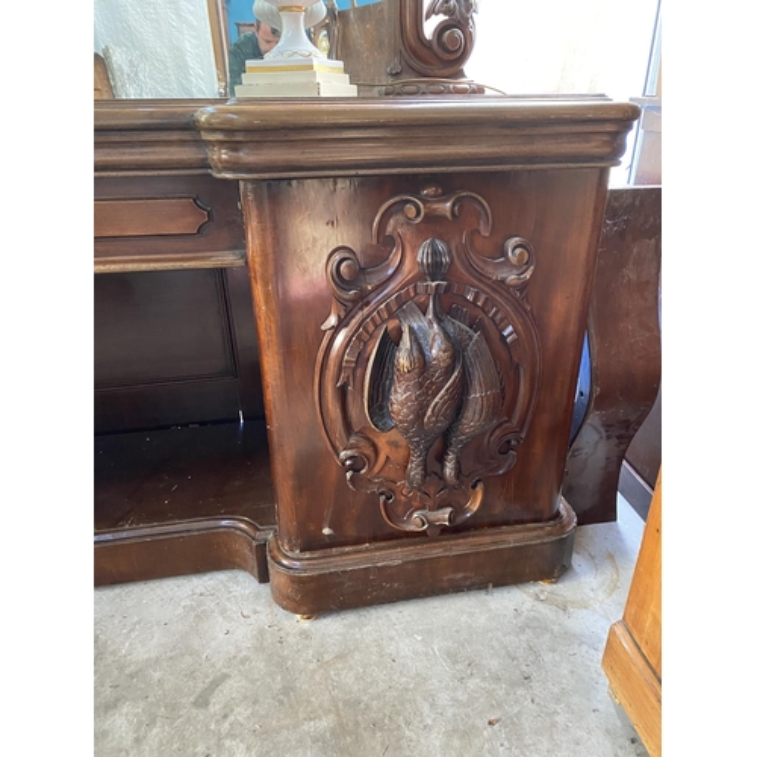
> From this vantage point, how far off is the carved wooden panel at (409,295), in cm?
about 123.3 cm
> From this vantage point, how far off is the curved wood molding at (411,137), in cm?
about 112.7 cm
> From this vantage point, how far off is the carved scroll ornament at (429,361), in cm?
about 123.5 cm
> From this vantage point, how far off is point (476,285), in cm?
about 125.0 cm
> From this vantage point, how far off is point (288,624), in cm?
about 144.8 cm
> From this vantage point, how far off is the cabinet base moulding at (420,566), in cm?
about 145.3 cm
